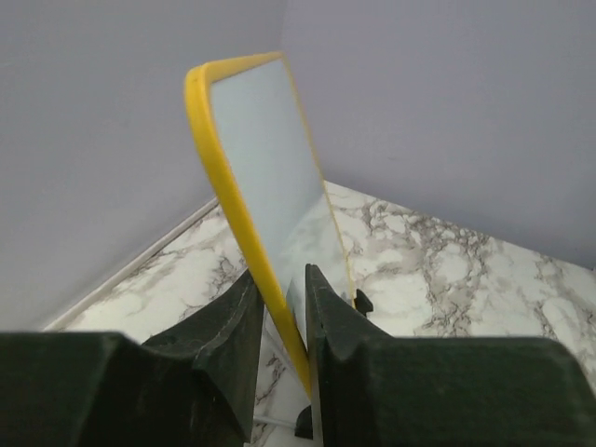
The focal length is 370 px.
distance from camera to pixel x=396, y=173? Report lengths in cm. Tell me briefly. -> Relative to the camera, pixel x=396, y=173 sits at a depth of 70.3 centimetres.
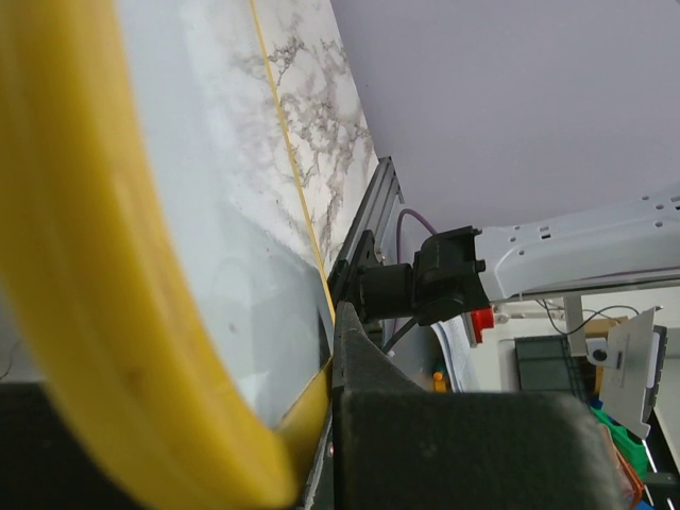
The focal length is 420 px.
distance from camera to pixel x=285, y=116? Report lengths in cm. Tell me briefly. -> Relative to the camera, pixel x=285, y=116 sits at a depth of 39.1 centimetres.
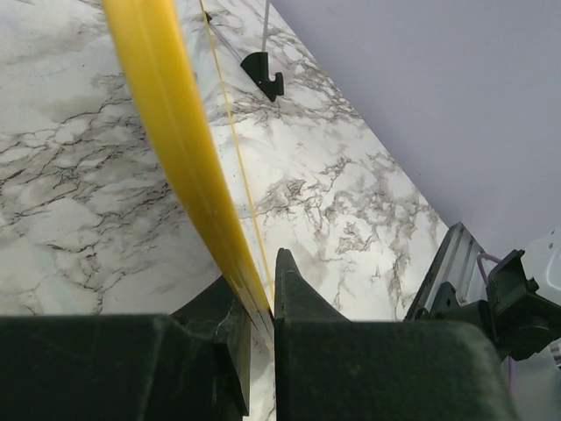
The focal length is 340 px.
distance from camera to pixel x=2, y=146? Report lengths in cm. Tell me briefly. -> Relative to the camera, pixel x=2, y=146 sits at a depth of 23.3 centimetres.
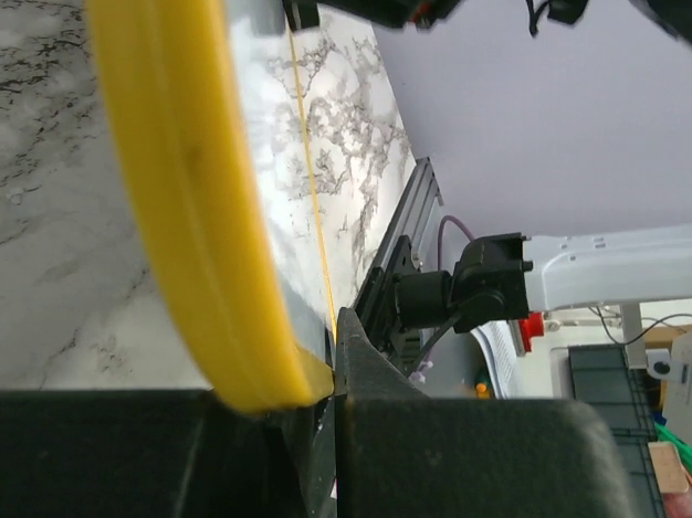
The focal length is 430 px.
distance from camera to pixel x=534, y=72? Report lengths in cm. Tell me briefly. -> Relative to the camera, pixel x=534, y=72 sits at a depth of 59.0 centimetres.
